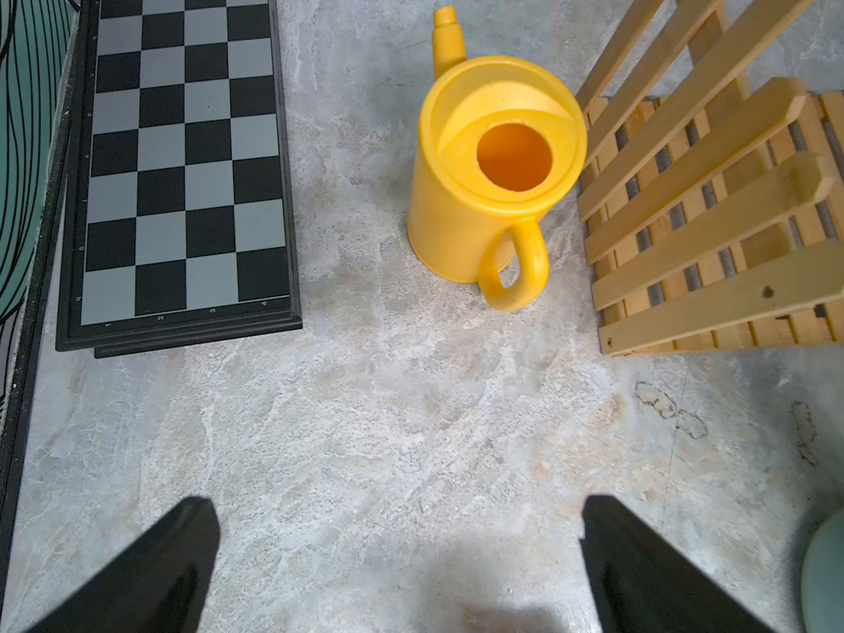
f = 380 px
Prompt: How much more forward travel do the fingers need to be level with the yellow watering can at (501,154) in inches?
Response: 7.0 inches

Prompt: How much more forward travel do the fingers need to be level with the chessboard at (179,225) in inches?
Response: 8.3 inches

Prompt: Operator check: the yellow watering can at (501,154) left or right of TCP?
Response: right

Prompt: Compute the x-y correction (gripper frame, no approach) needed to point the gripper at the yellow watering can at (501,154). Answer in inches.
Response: 2.4 inches to the right, then 2.2 inches up

